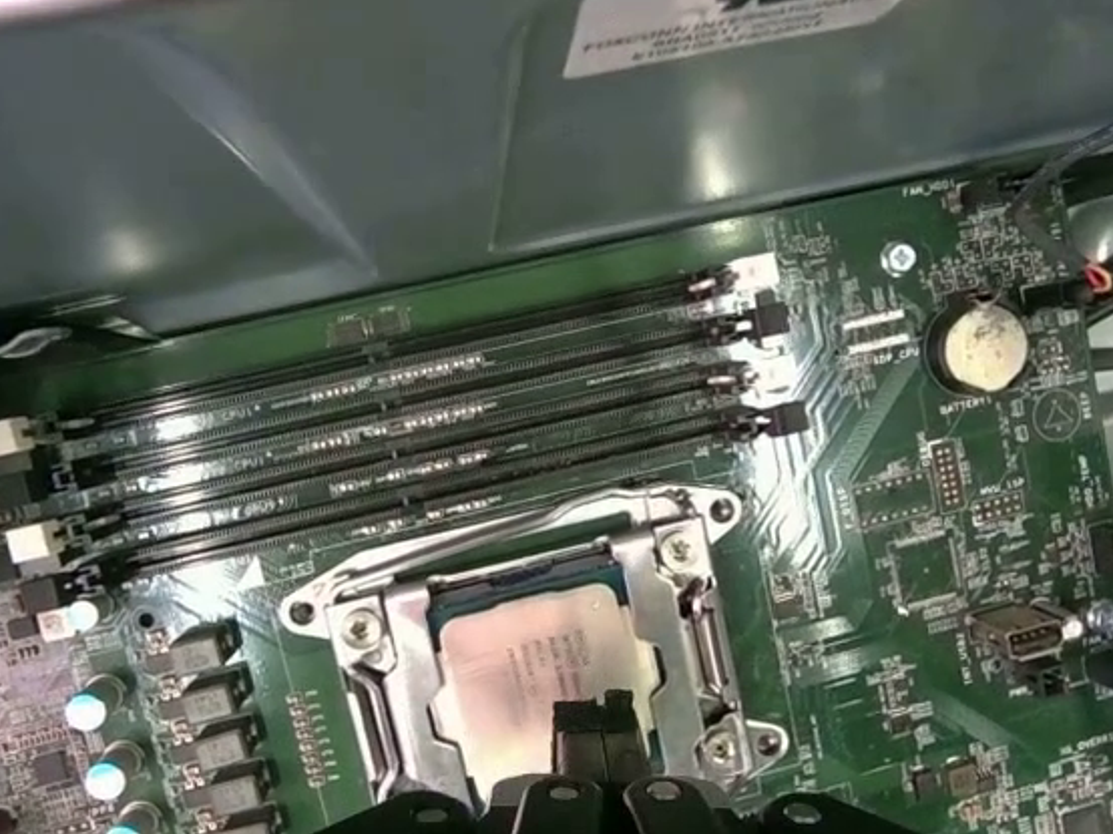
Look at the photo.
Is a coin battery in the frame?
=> yes
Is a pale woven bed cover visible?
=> no
